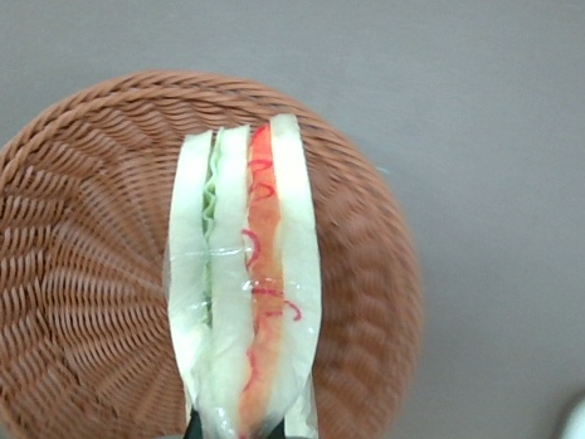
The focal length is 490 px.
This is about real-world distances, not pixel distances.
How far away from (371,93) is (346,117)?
0.90 inches

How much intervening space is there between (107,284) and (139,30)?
17.4 cm

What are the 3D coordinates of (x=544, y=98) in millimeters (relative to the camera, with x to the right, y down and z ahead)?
(169, -81, 338)

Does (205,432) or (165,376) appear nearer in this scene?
(205,432)

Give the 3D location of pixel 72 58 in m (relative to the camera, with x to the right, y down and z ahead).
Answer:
(-0.149, -0.109, 0.335)

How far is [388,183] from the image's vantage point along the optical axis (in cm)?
34.4

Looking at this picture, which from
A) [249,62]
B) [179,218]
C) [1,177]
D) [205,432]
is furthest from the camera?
[249,62]

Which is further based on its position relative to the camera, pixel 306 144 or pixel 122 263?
pixel 122 263

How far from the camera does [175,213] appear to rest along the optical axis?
0.509 ft

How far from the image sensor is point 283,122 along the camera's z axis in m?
0.175

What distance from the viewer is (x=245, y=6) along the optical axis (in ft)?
1.088

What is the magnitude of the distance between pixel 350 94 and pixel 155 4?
0.142 m

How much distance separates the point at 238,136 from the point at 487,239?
9.45 inches

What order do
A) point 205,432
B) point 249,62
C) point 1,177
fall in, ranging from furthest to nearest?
point 249,62, point 1,177, point 205,432

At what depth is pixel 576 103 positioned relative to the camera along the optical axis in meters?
0.339

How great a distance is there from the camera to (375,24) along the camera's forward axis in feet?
1.092

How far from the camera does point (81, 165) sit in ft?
1.048

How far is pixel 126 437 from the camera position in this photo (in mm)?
342

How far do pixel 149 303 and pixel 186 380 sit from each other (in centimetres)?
22.1

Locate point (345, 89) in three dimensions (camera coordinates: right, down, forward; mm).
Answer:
(35, -87, 337)

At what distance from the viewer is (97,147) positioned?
12.31 inches

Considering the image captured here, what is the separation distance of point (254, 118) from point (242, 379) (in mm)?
193

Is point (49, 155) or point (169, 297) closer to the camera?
point (169, 297)
